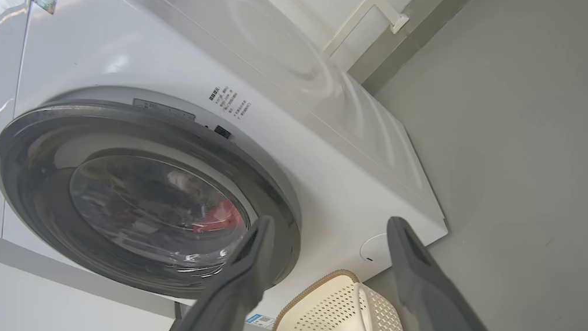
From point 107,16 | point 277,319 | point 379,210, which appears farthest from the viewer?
point 277,319

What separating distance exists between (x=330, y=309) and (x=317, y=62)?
0.519 metres

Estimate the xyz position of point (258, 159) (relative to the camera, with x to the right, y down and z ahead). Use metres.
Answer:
(-0.047, -0.007, 0.392)

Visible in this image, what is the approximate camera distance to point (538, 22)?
58.3cm

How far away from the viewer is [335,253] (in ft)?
1.769

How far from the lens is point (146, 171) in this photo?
47.8 cm

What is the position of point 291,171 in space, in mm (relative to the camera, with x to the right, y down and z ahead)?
(-4, 10, 418)

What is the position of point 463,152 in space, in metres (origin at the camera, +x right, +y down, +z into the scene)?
(0.364, -0.029, 0.578)

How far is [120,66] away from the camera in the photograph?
34.1 centimetres

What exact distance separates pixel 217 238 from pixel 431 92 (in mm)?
677

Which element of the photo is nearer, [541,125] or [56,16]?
[56,16]

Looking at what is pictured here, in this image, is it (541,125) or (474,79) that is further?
(474,79)

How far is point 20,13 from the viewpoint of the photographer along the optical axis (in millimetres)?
316

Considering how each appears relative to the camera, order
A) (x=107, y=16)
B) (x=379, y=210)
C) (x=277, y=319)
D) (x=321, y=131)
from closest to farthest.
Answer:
(x=107, y=16) < (x=321, y=131) < (x=379, y=210) < (x=277, y=319)

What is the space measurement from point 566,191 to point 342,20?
87.6 cm

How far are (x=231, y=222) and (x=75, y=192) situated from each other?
24.9 centimetres

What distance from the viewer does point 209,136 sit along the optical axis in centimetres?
34.5

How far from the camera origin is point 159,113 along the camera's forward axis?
1.123 ft

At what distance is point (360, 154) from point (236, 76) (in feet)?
0.692

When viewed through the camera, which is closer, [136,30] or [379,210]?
[136,30]

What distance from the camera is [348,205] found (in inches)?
17.87

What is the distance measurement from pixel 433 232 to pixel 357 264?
0.546 ft

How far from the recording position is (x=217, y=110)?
0.364m
